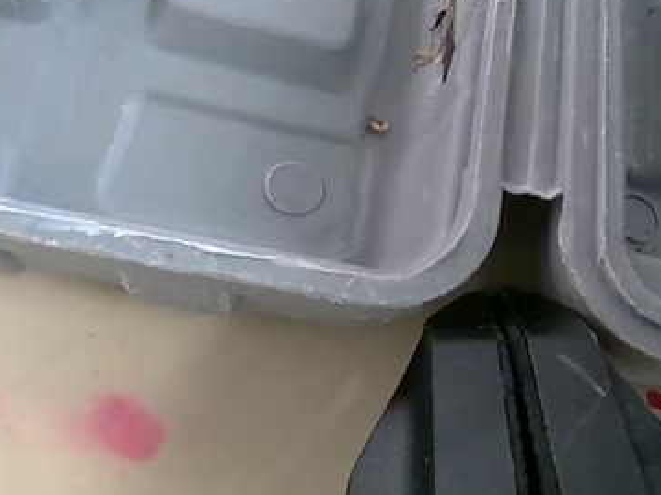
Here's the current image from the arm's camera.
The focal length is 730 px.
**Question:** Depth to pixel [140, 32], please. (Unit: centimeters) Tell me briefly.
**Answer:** Pixel [140, 32] has a depth from the camera of 11.0 centimeters.

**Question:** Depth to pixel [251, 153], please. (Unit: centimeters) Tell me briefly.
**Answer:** Pixel [251, 153] has a depth from the camera of 10.6 centimeters.

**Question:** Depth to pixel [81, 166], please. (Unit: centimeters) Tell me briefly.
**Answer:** Pixel [81, 166] has a depth from the camera of 10.2 centimeters.

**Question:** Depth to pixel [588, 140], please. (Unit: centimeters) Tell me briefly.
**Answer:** Pixel [588, 140] has a depth from the camera of 8.0 centimeters.

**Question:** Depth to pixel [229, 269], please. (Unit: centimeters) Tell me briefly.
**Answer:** Pixel [229, 269] has a depth from the camera of 7.6 centimeters.

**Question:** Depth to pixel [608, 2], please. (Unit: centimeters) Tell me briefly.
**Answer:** Pixel [608, 2] has a depth from the camera of 9.1 centimeters.

